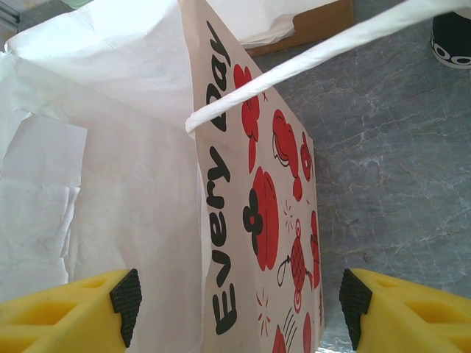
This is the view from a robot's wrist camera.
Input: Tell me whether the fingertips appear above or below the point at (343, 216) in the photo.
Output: below
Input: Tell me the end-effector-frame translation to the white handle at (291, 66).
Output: 1.6 centimetres to the right, 6.4 centimetres up and 2.3 centimetres forward
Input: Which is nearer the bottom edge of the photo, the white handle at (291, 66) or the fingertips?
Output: the fingertips
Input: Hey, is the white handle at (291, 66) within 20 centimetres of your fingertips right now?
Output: yes
